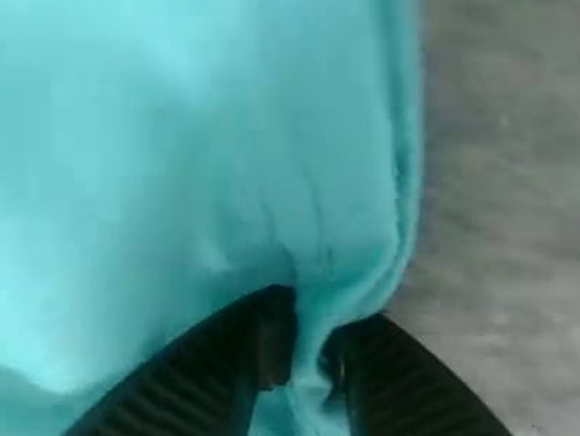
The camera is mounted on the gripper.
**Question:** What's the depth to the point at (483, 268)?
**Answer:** About 11.0 cm.

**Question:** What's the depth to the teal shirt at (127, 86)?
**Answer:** About 12.0 cm.

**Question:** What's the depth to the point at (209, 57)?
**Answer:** About 11.6 cm.

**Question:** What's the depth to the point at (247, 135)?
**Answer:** About 12.2 cm.

